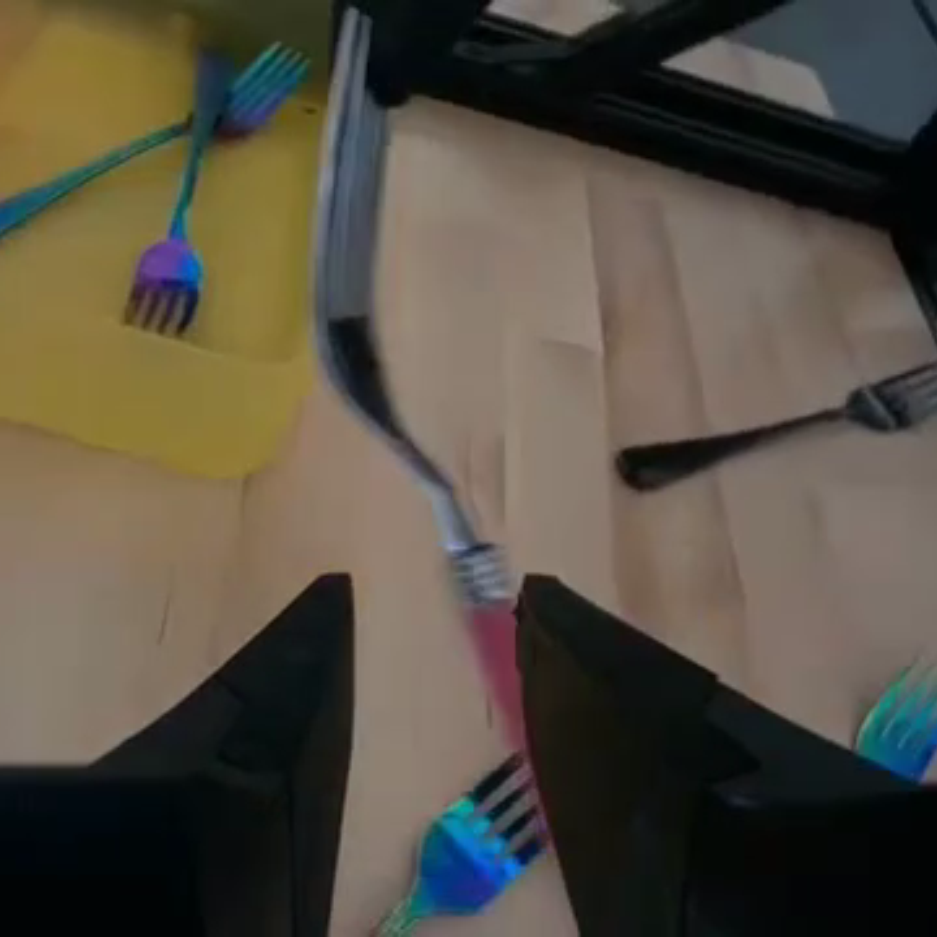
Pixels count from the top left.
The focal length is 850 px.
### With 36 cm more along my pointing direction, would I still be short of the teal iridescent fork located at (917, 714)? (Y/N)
N

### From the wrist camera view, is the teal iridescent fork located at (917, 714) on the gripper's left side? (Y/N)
N

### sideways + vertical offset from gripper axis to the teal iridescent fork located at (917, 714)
right 17.5 cm and down 11.8 cm

